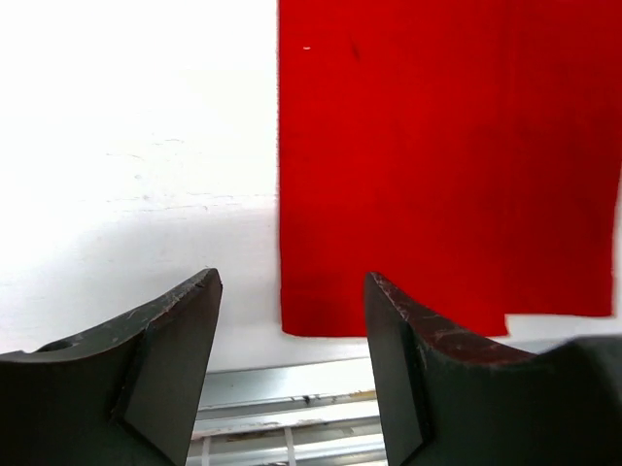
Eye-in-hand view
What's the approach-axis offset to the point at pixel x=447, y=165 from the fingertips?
The point at pixel x=447, y=165 is 76 millimetres ahead.
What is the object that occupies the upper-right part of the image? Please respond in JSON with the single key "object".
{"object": "flat red piece that looks like fabric"}
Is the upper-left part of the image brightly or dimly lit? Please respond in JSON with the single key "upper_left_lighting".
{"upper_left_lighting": "bright"}
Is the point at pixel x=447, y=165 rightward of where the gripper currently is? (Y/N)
Y
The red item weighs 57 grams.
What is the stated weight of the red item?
57 grams
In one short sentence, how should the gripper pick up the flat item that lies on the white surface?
It should pinch an edge gently and lift slowly.
